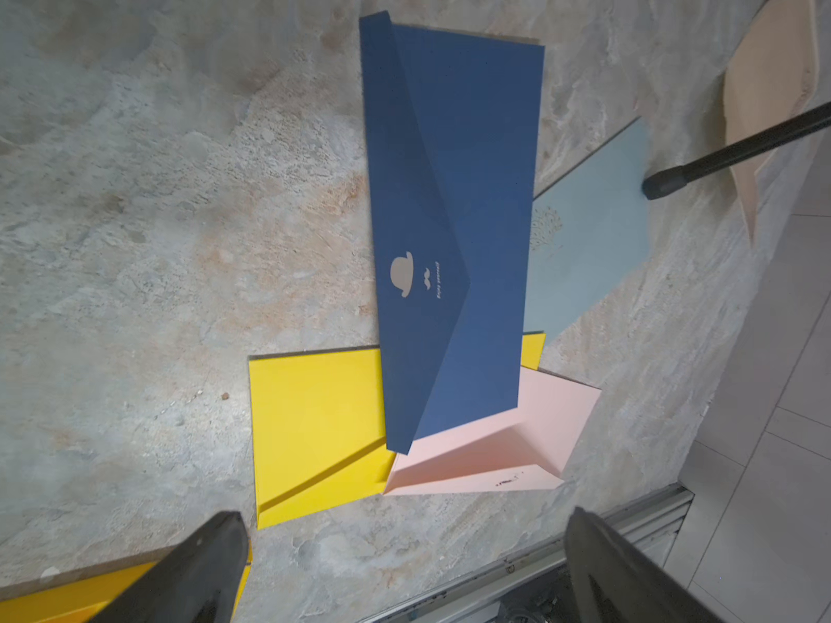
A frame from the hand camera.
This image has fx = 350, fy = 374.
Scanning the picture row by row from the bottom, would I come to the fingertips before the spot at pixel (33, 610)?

No

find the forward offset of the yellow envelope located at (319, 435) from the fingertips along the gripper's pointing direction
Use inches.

4.0 in

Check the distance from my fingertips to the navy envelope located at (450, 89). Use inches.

7.5 in

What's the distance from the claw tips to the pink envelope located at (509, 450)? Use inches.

8.2 in

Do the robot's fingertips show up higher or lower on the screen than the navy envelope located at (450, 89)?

Lower

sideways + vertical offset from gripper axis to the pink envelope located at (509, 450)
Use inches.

3.3 in to the right / 4.8 in down

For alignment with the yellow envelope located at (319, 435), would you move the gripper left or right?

Left

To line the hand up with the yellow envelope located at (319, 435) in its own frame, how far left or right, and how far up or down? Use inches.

2.1 in to the left / 2.5 in down

